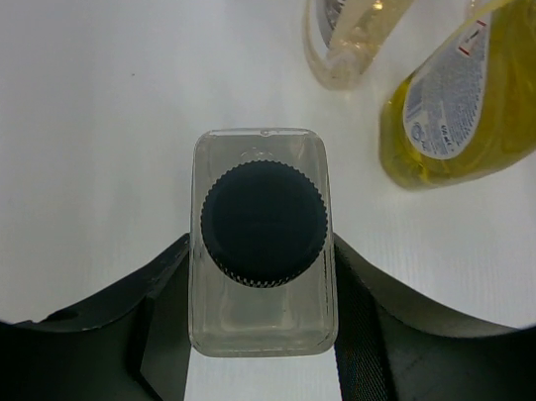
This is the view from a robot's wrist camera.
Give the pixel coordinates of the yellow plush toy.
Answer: not in this picture
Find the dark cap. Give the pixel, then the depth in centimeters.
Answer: (264, 225), 10.3 cm
